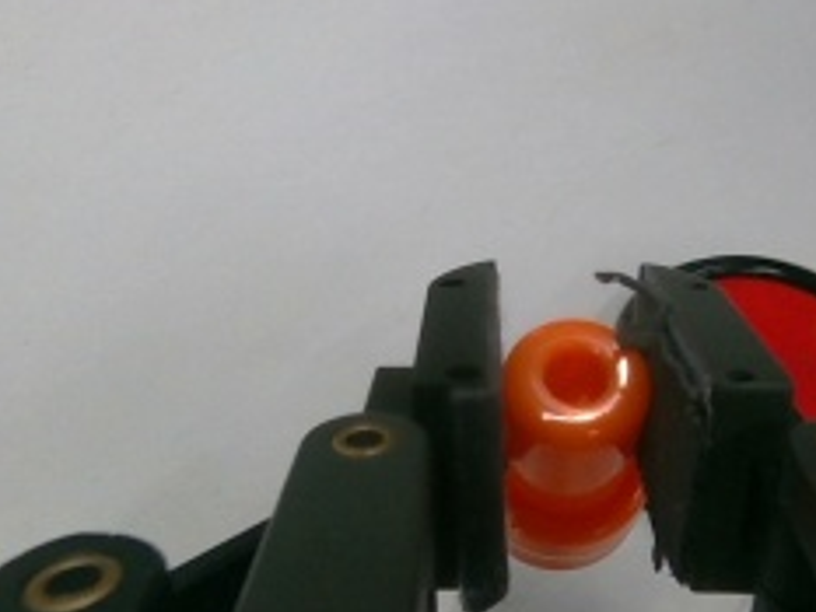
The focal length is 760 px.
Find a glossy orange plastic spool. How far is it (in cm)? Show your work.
Position in the image: (572, 375)
Endpoints: (577, 323), (577, 564)
Apparent span = 564 - 323 = 241 px
Physical span ~ 3.5 cm
Distance = focal length * physical span / apparent span = 760 * 3.5 / 241 = 11.0 cm
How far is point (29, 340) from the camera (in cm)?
16.0
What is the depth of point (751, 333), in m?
0.092
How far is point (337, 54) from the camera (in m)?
0.222
